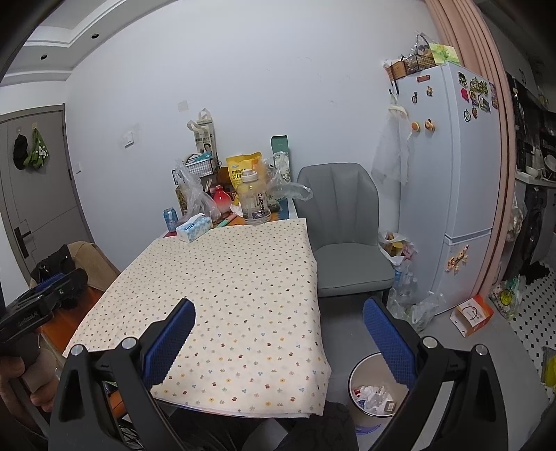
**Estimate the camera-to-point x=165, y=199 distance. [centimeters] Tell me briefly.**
132.0 cm from the camera.

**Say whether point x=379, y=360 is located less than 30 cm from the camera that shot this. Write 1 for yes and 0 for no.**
0

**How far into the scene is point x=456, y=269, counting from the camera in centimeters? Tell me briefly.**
About 87.1 cm from the camera.

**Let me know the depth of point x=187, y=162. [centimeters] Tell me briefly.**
About 111.8 cm.

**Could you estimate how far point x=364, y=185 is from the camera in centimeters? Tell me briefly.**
It's about 110.1 cm away.

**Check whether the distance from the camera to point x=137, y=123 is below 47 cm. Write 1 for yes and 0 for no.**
0

